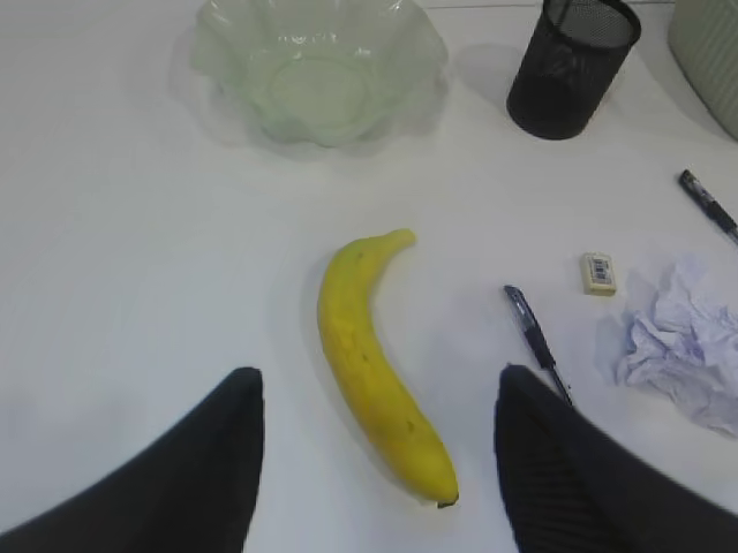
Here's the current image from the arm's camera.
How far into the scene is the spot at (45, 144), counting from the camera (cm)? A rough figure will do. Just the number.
47
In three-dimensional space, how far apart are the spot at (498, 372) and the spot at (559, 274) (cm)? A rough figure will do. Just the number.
10
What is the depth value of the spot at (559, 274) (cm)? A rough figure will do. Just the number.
46
